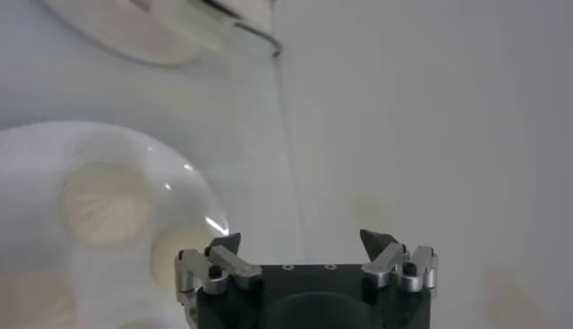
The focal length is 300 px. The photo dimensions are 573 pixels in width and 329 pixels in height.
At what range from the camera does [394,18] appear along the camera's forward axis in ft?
1.77

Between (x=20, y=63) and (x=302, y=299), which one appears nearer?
(x=302, y=299)

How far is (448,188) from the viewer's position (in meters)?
0.47

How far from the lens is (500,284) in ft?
1.42

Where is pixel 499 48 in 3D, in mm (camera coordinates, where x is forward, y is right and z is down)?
(456, 329, -190)

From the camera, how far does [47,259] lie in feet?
0.83

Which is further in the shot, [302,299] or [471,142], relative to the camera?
[471,142]

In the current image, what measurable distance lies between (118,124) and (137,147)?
0.141ft

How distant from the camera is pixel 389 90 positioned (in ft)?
1.76

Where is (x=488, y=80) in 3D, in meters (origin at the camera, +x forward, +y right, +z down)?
(0.458, 0.313, -0.141)

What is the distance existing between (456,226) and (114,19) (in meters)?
0.53

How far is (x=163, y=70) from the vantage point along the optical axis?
0.41 meters

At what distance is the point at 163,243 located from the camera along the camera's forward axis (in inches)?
13.44

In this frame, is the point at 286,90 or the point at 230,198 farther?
the point at 286,90

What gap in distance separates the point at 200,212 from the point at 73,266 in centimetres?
14.5

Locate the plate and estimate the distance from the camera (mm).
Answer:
[27,156], 247 mm

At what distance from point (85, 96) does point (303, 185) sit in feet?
1.32

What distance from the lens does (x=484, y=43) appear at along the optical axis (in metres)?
0.47
